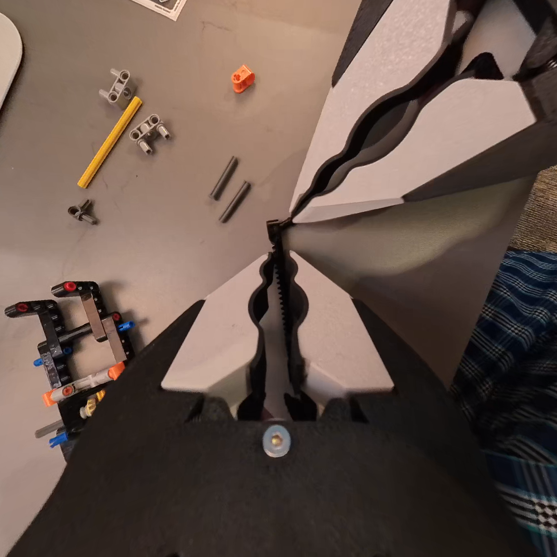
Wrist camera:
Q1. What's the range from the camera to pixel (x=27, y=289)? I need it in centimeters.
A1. 16.1 cm

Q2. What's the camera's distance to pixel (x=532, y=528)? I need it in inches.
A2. 3.2 in

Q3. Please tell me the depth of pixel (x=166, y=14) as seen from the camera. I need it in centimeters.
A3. 16.2 cm

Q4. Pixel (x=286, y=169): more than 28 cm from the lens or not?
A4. No

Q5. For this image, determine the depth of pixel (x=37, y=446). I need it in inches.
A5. 6.2 in

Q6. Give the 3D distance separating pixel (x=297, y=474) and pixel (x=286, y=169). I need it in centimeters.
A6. 15.7 cm

